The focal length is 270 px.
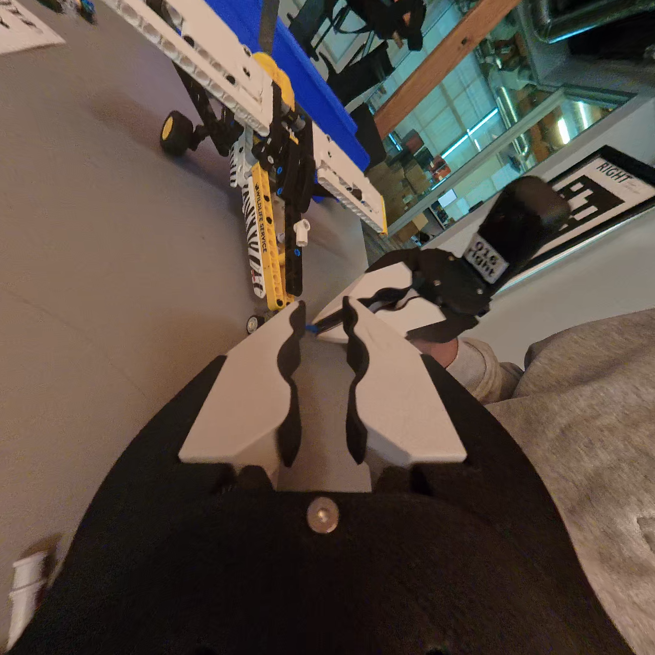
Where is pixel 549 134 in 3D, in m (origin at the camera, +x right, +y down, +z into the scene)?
(2.704, -2.343, 3.343)

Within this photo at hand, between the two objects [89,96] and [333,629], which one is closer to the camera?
[333,629]

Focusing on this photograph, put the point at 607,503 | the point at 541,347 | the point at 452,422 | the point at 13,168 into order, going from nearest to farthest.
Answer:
the point at 452,422, the point at 13,168, the point at 607,503, the point at 541,347

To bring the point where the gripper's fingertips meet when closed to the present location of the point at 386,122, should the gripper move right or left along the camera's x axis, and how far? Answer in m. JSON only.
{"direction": "right", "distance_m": 0.514}

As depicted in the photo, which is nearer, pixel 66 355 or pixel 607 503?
pixel 66 355

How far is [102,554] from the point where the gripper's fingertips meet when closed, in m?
0.124

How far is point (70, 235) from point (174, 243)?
0.055 meters

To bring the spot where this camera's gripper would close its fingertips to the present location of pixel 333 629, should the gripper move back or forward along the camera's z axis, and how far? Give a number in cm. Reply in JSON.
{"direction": "back", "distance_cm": 11.4}

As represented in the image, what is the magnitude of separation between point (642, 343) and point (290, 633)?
14.24 inches

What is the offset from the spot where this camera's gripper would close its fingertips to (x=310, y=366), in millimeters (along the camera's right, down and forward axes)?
(-14, 47, 71)

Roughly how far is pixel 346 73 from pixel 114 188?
1960mm

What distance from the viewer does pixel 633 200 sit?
1.883ft

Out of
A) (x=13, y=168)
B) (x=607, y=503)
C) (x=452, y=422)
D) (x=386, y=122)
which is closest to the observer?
(x=452, y=422)

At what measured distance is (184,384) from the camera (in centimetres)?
14.1

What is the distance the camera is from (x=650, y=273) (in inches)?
81.73

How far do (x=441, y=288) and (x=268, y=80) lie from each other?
0.194 m

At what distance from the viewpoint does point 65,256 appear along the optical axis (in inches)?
5.12

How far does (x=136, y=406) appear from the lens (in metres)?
0.121

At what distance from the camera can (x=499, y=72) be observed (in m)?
4.433

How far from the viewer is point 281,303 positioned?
176 mm

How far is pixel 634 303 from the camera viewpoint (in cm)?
206.0

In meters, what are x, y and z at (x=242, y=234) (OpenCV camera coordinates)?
(-0.076, -0.083, 0.245)

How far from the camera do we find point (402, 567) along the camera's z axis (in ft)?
0.144

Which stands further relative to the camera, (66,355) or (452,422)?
(66,355)

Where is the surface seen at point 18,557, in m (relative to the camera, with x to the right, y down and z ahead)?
(-0.090, 0.067, 0.080)

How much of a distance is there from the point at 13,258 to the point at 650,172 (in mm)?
976

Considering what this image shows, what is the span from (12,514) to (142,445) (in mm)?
61
